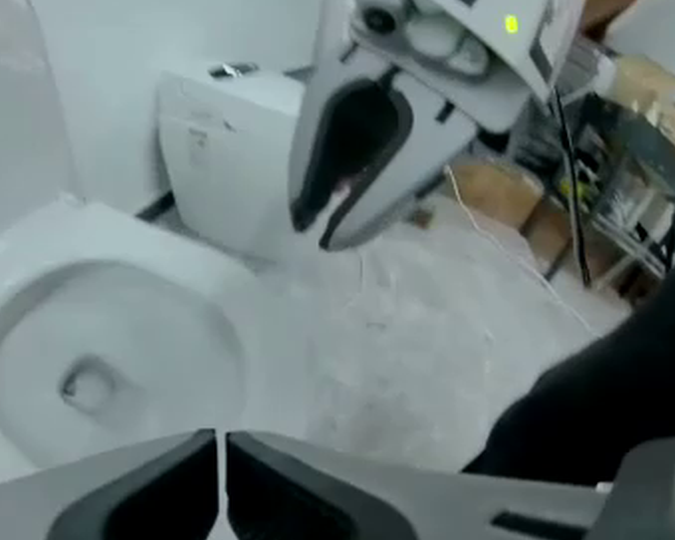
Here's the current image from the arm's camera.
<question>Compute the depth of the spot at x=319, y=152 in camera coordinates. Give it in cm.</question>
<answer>19 centimeters</answer>
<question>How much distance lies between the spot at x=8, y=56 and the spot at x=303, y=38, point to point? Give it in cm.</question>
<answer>177 centimeters</answer>
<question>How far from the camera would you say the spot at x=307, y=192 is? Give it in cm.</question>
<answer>19 centimeters</answer>
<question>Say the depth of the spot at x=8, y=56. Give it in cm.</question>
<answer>17 centimeters</answer>
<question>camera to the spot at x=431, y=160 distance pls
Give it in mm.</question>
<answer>151 millimeters</answer>
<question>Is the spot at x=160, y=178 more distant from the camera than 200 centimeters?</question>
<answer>no</answer>
